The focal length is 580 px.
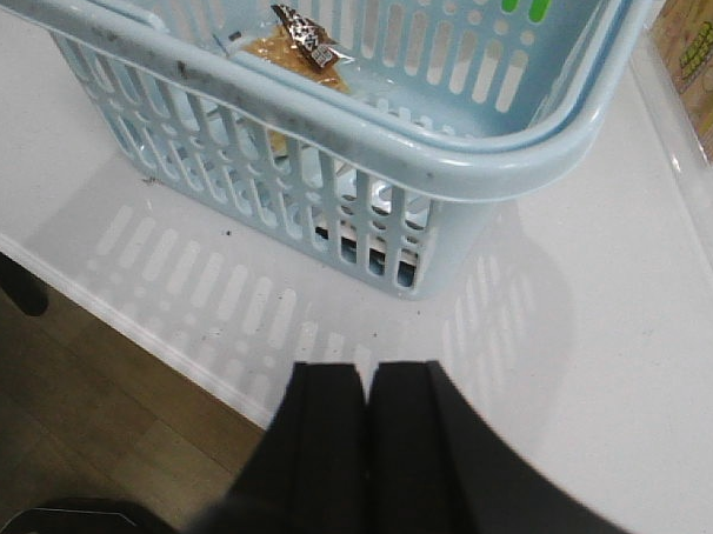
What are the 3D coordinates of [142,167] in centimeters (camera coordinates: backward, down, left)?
(-41.1, -7.1, 15.2)

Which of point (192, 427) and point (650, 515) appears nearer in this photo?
point (650, 515)

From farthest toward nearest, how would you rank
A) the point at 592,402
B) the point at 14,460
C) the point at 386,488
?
1. the point at 14,460
2. the point at 592,402
3. the point at 386,488

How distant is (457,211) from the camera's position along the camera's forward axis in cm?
26.1

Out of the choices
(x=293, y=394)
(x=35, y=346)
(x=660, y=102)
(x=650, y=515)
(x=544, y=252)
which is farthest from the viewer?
(x=35, y=346)

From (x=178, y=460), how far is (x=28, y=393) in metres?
0.34

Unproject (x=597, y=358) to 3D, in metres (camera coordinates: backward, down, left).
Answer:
(-0.373, 0.058, -0.153)

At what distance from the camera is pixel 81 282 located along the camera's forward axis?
0.38 m

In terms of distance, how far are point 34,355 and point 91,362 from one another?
11.7 cm

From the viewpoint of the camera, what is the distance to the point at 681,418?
35.6 cm

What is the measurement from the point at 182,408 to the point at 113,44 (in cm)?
101.9

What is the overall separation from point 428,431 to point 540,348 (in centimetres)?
30.2

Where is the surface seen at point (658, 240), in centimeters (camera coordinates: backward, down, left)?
(-41.8, -1.9, -21.6)

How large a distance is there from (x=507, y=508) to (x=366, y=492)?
0.02 m

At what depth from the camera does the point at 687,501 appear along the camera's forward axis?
13.13 inches

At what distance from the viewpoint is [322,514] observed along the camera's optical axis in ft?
0.24

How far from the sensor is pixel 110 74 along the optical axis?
30.7 cm

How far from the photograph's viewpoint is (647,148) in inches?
18.09

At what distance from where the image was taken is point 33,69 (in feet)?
1.55

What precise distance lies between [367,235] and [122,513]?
97.0 cm

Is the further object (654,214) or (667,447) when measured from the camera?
(654,214)

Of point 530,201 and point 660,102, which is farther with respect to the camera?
point 660,102

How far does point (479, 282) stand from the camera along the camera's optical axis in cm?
39.6
